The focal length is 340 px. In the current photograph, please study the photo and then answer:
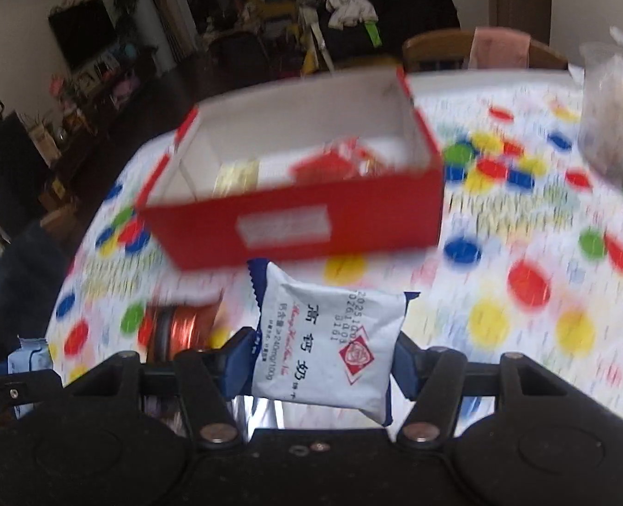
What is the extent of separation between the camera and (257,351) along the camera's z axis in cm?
12.7

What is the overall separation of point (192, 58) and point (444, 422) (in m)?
4.952

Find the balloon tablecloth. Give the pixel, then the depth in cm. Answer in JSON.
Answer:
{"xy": [536, 290], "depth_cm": 26.4}

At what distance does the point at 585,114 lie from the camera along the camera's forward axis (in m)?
0.334

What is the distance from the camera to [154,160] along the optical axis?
582 mm

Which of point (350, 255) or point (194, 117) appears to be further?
point (194, 117)

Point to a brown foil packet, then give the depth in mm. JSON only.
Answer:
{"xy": [181, 325], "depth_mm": 268}

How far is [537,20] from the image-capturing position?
1572 mm

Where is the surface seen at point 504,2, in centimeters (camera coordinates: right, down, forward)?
(122.6, -162.0, 150.4)

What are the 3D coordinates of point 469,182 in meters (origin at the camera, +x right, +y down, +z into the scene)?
(0.186, -0.084, 0.370)

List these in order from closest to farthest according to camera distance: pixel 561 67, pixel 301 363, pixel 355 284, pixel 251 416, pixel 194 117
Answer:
pixel 301 363 < pixel 251 416 < pixel 355 284 < pixel 194 117 < pixel 561 67

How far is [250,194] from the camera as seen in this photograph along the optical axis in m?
0.270

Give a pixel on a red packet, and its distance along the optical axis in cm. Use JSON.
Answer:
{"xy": [333, 163], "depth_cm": 36.6}

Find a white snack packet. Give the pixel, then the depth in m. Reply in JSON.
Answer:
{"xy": [329, 346], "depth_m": 0.126}

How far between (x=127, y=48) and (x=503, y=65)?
14.097ft

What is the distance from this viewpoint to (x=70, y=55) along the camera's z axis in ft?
7.837

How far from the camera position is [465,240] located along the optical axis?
31.8 cm

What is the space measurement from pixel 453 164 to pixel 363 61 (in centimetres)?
172.5

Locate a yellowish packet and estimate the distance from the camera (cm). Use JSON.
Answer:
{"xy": [236, 175], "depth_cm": 47.5}

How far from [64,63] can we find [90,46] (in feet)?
1.654

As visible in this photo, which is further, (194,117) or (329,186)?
(194,117)

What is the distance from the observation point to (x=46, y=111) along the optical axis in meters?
2.145
